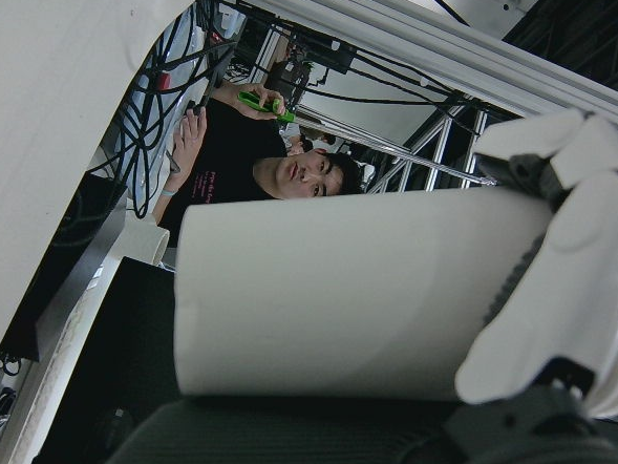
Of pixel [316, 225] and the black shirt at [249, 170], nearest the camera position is pixel [316, 225].
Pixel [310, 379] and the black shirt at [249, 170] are fifty-two inches apart.
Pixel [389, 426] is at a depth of four inches.
